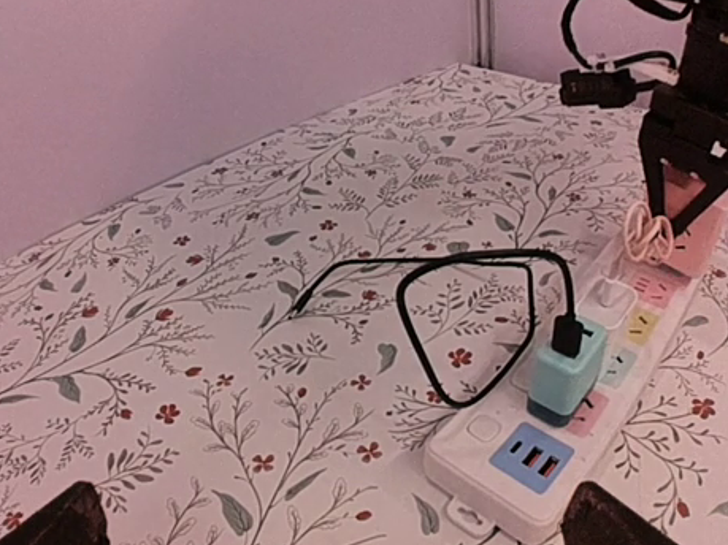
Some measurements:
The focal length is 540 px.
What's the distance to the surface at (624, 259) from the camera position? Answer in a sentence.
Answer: The camera is separated from the surface at (624, 259) by 14.7 inches.
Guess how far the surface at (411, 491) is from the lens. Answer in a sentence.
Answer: Relative to the camera, the surface at (411, 491) sits at a depth of 11.0 inches.
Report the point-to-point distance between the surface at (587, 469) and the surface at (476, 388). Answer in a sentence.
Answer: From the surface at (587, 469) to the surface at (476, 388) it is 3.9 inches.
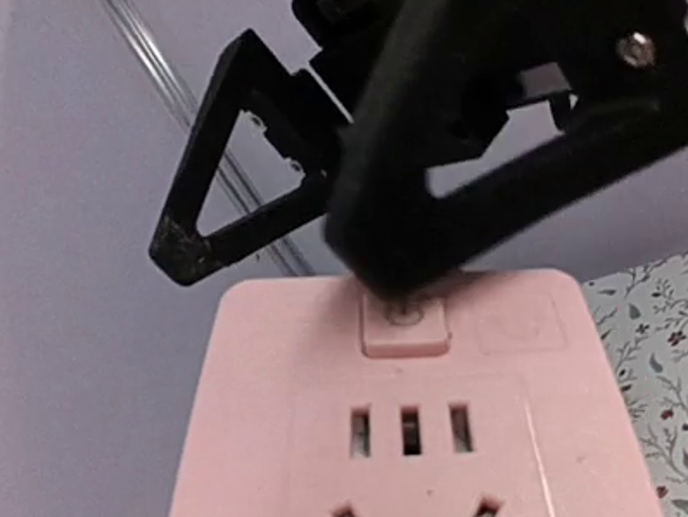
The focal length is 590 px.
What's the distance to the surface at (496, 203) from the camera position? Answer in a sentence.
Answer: The camera is separated from the surface at (496, 203) by 3.6 inches.
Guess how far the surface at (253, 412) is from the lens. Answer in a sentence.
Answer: Relative to the camera, the surface at (253, 412) sits at a depth of 3.0 inches.
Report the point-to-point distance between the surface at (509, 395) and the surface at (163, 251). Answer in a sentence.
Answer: From the surface at (509, 395) to the surface at (163, 251) it is 4.8 inches.
